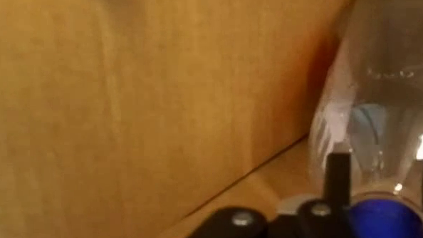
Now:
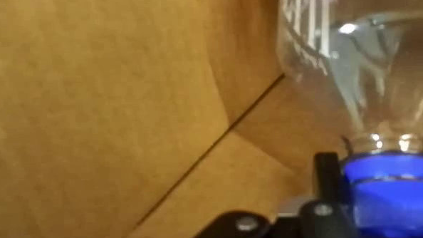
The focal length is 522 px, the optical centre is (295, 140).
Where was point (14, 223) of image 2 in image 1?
[108, 185]
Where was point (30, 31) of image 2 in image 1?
[152, 50]
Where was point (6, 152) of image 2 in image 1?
[117, 131]
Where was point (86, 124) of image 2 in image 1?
[170, 126]
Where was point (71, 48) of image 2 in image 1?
[174, 68]
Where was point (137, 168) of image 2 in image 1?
[195, 171]
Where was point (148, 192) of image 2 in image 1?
[198, 193]
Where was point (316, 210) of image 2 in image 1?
on the gripper
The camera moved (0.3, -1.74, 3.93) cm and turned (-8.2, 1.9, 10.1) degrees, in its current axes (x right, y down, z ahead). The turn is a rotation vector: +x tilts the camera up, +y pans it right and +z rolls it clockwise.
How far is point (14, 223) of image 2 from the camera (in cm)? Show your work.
Match in image 1: (108, 185)
Lens distortion: small
With the camera's turn undone = (108, 185) rotated by (8.2, -1.9, -10.1) degrees = (94, 144)
Parallax in x = 94 - 14 = 80 px
Pixels from centre = 94 - 295 = -201 px
Depth = (focal length * move right - pixels from centre * move ahead) / parallax = (522 * 0.3 - (-201) * 3.93) / 80 = (156.6 - (-789.93)) / 80 = 946.53 / 80 = 11.8 cm
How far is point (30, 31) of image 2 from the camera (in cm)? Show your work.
Match in image 1: (152, 50)
Lens distortion: small
With the camera's turn undone = (152, 50) rotated by (8.2, -1.9, -10.1) degrees = (107, -1)
Parallax in x = 107 - 30 = 77 px
Pixels from centre = 107 - 295 = -188 px
Depth = (focal length * move right - pixels from centre * move ahead) / parallax = (522 * 0.3 - (-188) * 3.93) / 77 = (156.6 - (-738.84)) / 77 = 895.44 / 77 = 11.6 cm
